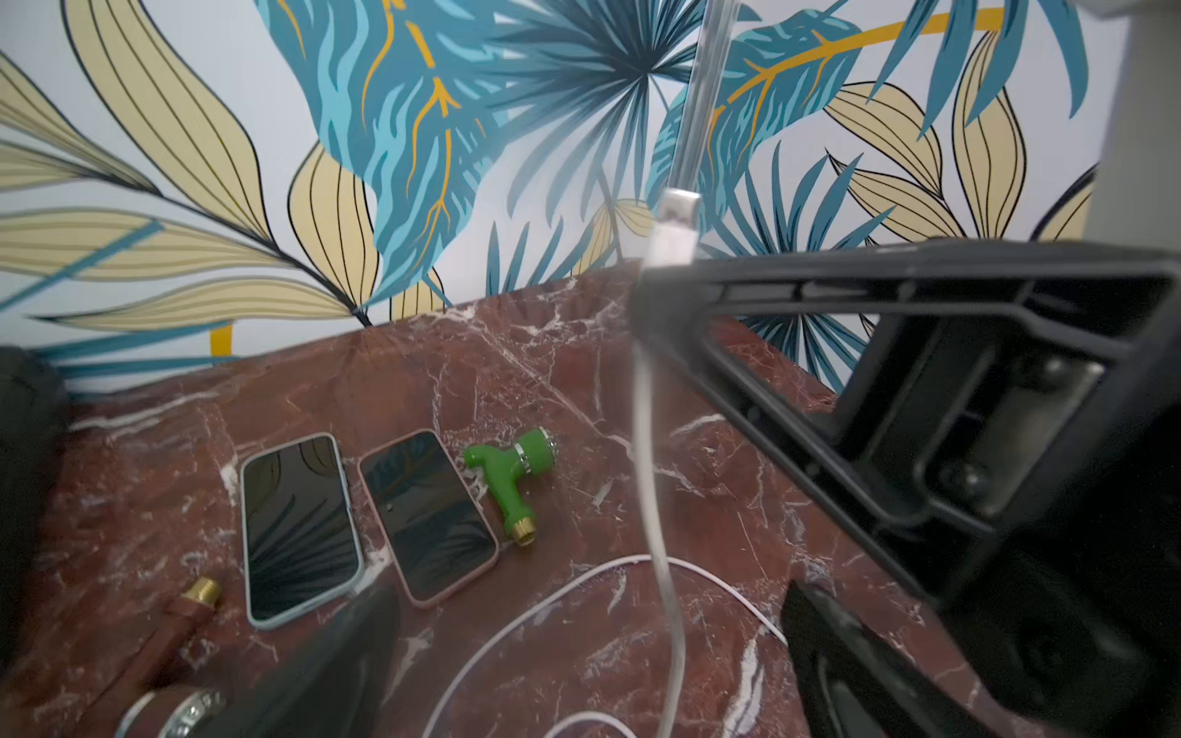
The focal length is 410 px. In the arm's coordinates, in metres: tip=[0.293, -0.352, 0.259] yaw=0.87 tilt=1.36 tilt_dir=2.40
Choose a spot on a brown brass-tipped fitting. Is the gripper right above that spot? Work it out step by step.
Brown brass-tipped fitting: at (184, 613)
Going straight down, the gripper lands: below the image
Offset right in the image ≈ -0.235 m
Offset up in the image ≈ 0.072 m
Image right, in the arm's axes = (cos(yaw), sin(yaw)) = (cos(0.87), sin(0.87)) = (0.645, 0.764)
Image up, in the arm's axes = (-sin(yaw), cos(yaw)) = (-0.764, 0.645)
Move = offset right × image right + offset up × image up = -0.235 × (0.645, 0.764) + 0.072 × (-0.764, 0.645) = (-0.207, -0.133) m
Goal = tip + move = (0.293, -0.352) + (-0.207, -0.133) = (0.086, -0.485) m
Length of the move = √((-0.207)² + (-0.133)²) = 0.246 m
Lined up (within 0.02 m)? 0.246 ≥ 0.02, so no
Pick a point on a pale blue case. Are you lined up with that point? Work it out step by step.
Pale blue case: at (301, 527)
Going straight down, the gripper lands: below the image
Offset right in the image ≈ -0.198 m
Offset up in the image ≈ 0.138 m
Image right, in the arm's axes = (cos(yaw), sin(yaw)) = (cos(0.87), sin(0.87)) = (0.645, 0.764)
Image up, in the arm's axes = (-sin(yaw), cos(yaw)) = (-0.764, 0.645)
Move = offset right × image right + offset up × image up = -0.198 × (0.645, 0.764) + 0.138 × (-0.764, 0.645) = (-0.233, -0.062) m
Goal = tip + move = (0.293, -0.352) + (-0.233, -0.062) = (0.060, -0.414) m
Length of the move = √((-0.233)² + (-0.062)²) = 0.241 m
Lined up (within 0.02 m)? 0.241 ≥ 0.02, so no
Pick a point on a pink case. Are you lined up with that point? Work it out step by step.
Pink case: at (427, 515)
Going straight down, the gripper lands: below the image
Offset right in the image ≈ -0.103 m
Offset up in the image ≈ 0.156 m
Image right, in the arm's axes = (cos(yaw), sin(yaw)) = (cos(0.87), sin(0.87)) = (0.645, 0.764)
Image up, in the arm's axes = (-sin(yaw), cos(yaw)) = (-0.764, 0.645)
Move = offset right × image right + offset up × image up = -0.103 × (0.645, 0.764) + 0.156 × (-0.764, 0.645) = (-0.186, 0.022) m
Goal = tip + move = (0.293, -0.352) + (-0.186, 0.022) = (0.107, -0.330) m
Length of the move = √((-0.186)² + 0.022²) = 0.187 m
Lined up (within 0.02 m)? 0.187 ≥ 0.02, so no
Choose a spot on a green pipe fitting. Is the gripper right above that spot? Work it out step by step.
Green pipe fitting: at (512, 476)
Going straight down, the gripper lands: below the image
Offset right in the image ≈ -0.036 m
Offset up in the image ≈ 0.192 m
Image right, in the arm's axes = (cos(yaw), sin(yaw)) = (cos(0.87), sin(0.87)) = (0.645, 0.764)
Image up, in the arm's axes = (-sin(yaw), cos(yaw)) = (-0.764, 0.645)
Move = offset right × image right + offset up × image up = -0.036 × (0.645, 0.764) + 0.192 × (-0.764, 0.645) = (-0.170, 0.096) m
Goal = tip + move = (0.293, -0.352) + (-0.170, 0.096) = (0.123, -0.256) m
Length of the move = √((-0.170)² + 0.096²) = 0.195 m
Lined up (within 0.02 m)? 0.195 ≥ 0.02, so no
